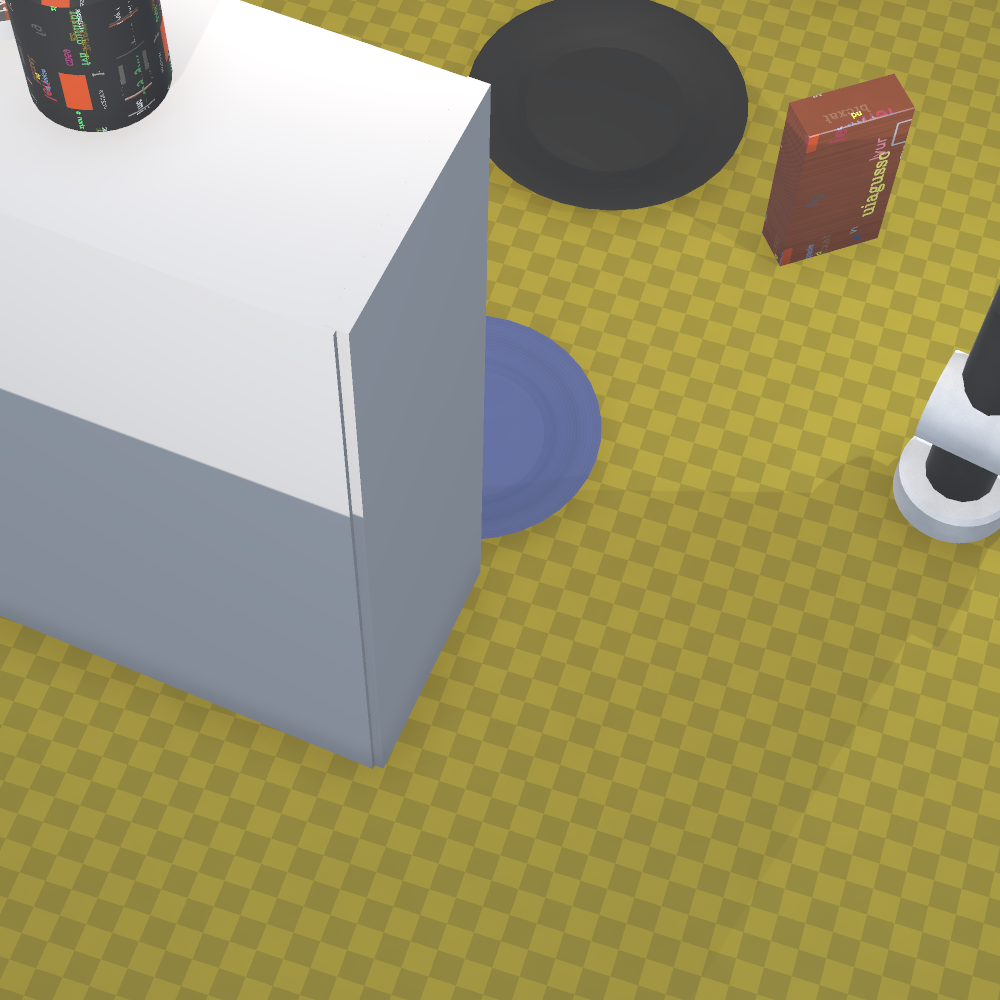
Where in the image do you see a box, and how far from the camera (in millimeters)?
(836, 168), 1677 millimeters

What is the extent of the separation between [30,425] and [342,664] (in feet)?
0.88

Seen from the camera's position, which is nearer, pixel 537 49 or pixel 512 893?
pixel 512 893

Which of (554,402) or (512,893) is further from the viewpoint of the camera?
(554,402)

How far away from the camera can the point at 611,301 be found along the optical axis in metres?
1.75

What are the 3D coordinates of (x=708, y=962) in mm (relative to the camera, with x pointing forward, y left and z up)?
(1463, -149, -331)

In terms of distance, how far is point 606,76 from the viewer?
187.5 centimetres

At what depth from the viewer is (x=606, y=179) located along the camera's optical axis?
5.936ft

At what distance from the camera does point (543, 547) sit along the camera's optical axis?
163.1 cm

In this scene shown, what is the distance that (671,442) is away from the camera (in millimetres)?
1682

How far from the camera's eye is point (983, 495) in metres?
1.62

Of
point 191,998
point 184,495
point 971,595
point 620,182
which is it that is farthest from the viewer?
point 620,182

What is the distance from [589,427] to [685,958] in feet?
1.45

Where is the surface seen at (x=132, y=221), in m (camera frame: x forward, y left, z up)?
(1.074, 0.193, 0.146)

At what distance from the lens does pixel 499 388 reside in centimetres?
170.1

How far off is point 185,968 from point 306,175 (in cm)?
63.4

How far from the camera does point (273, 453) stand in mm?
1175

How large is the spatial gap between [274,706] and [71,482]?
0.27m
